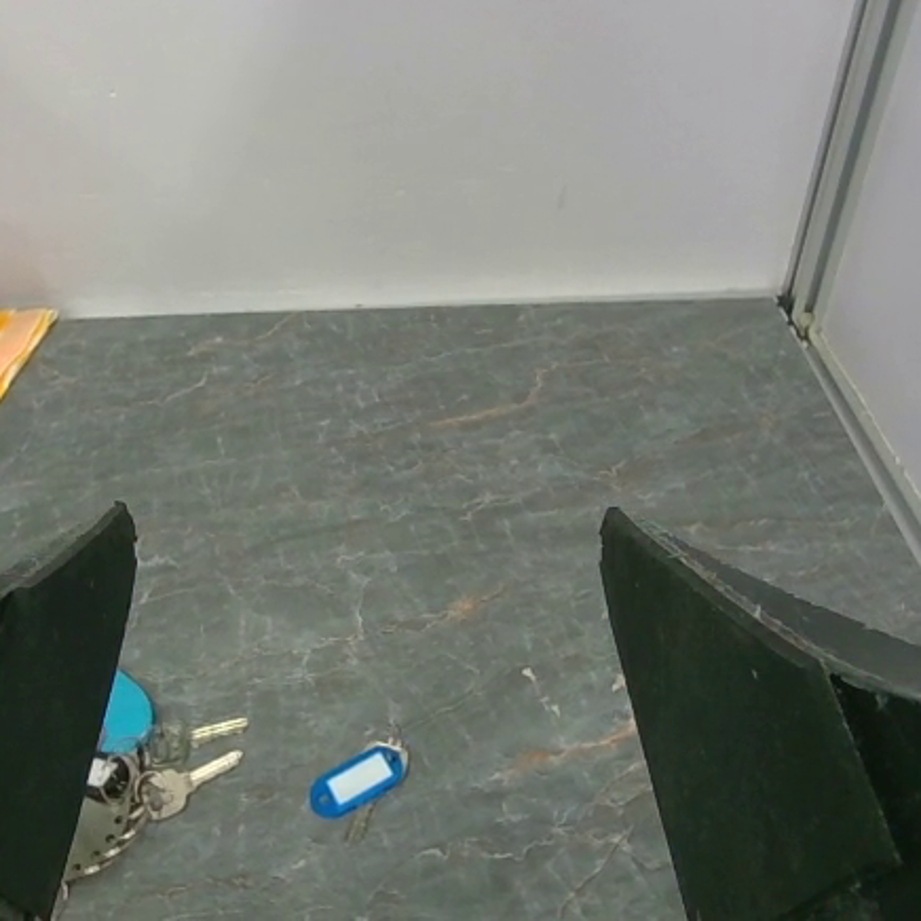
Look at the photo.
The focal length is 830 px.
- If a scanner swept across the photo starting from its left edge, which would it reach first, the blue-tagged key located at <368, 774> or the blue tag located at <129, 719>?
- The blue tag
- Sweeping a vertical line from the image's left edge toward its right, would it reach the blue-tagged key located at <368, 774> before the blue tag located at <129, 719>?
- No
